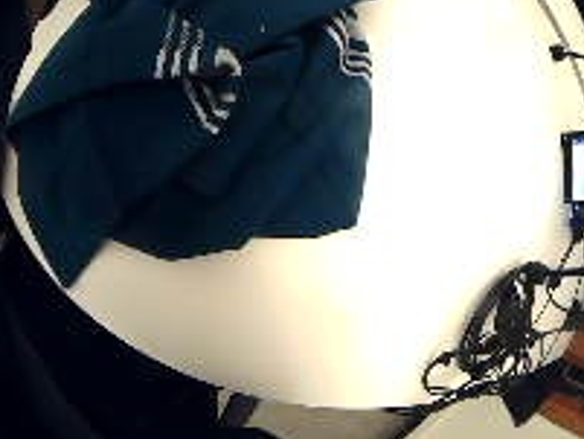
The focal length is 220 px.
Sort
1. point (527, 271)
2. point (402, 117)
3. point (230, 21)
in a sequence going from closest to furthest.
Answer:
point (230, 21)
point (402, 117)
point (527, 271)

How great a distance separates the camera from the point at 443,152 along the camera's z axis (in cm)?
14.1

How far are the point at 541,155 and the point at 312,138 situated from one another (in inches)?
13.01

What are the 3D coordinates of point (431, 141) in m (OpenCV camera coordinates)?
(0.105, -0.059, 0.137)

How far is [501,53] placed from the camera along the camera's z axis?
4.88 inches

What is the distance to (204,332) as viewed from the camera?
5.93 inches

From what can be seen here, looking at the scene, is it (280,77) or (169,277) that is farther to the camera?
(169,277)

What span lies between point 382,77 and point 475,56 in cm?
12.5

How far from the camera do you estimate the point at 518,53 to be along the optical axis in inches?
4.91

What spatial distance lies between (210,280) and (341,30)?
0.571 ft

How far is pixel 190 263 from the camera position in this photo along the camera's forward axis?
0.139 m

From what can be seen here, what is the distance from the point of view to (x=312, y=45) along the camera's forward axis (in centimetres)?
9.7

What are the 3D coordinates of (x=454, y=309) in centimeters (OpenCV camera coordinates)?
(15.9, 10.2, 18.0)

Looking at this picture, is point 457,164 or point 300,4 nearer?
point 300,4

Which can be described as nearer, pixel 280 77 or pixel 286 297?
pixel 280 77

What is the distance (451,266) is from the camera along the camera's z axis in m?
0.168

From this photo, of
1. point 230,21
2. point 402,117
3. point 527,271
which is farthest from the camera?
point 527,271

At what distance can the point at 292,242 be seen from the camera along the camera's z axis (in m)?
0.144

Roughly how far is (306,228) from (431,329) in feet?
0.563

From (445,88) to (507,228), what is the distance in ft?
0.580

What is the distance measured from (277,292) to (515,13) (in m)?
0.470

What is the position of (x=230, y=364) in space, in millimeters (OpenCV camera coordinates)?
(-53, 114, 160)

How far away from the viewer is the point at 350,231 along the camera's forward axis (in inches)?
5.79
